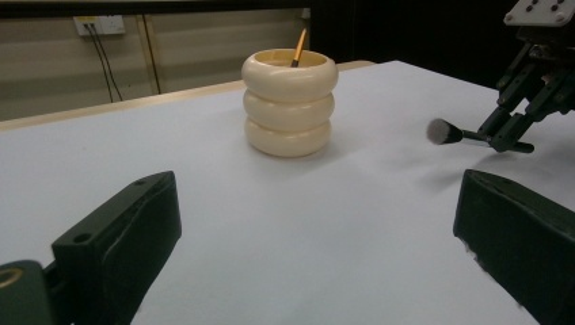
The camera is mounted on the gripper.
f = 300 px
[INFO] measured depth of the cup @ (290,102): 29.0cm
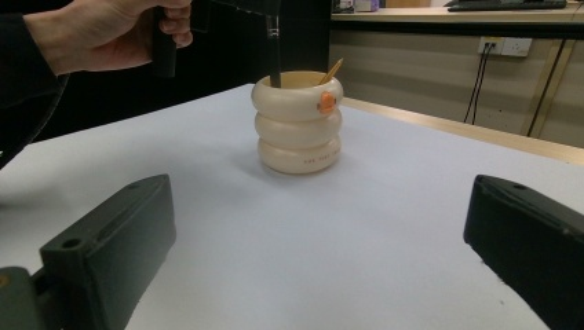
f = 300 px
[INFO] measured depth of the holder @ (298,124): 31.3cm
